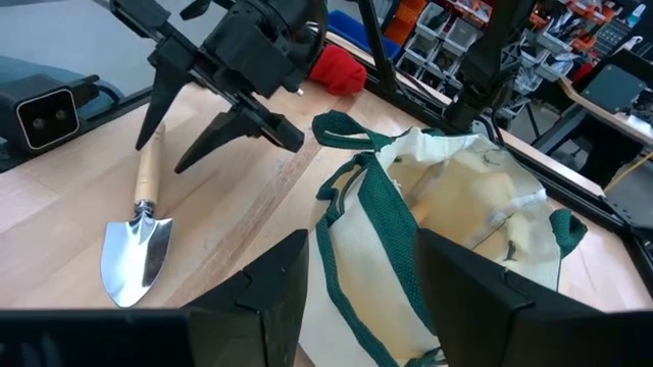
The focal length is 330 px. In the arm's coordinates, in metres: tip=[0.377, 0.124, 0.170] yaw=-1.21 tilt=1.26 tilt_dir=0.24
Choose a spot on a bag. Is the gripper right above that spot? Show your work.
Bag: pixel (454, 178)
Where the gripper would land: below the picture
Offset right in the picture ≈ 0.126 m
Offset up in the picture ≈ 0.149 m
Picture right, in the arm's axes = (cos(yaw), sin(yaw)) = (cos(-1.21), sin(-1.21)) = (0.353, -0.936)
Picture up, in the arm's axes = (-sin(yaw), cos(yaw)) = (0.936, 0.353)
Move = offset right · picture right + offset up · picture up = 0.126 · (0.353, -0.936) + 0.149 · (0.936, 0.353) = (0.184, -0.065) m
Target = tip + move = (0.377, 0.124) + (0.184, -0.065) = (0.561, 0.059) m
Length of the move = √(0.184² + (-0.065)²) = 0.195 m
Lined up (within 0.02 m)? 0.195 ≥ 0.02, so no
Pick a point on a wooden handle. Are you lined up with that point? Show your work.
Wooden handle: pixel (148, 178)
Where the gripper would land: below the picture
Offset right in the picture ≈ -0.120 m
Offset up in the picture ≈ 0.146 m
Picture right, in the arm's axes = (cos(yaw), sin(yaw)) = (cos(-1.21), sin(-1.21)) = (0.353, -0.936)
Picture up, in the arm's axes = (-sin(yaw), cos(yaw)) = (0.936, 0.353)
Move = offset right · picture right + offset up · picture up = -0.120 · (0.353, -0.936) + 0.146 · (0.936, 0.353) = (0.094, 0.164) m
Target = tip + move = (0.377, 0.124) + (0.094, 0.164) = (0.471, 0.288) m
Length of the move = √(0.094² + 0.164²) = 0.189 m
Lined up (within 0.02 m)? 0.189 ≥ 0.02, so no
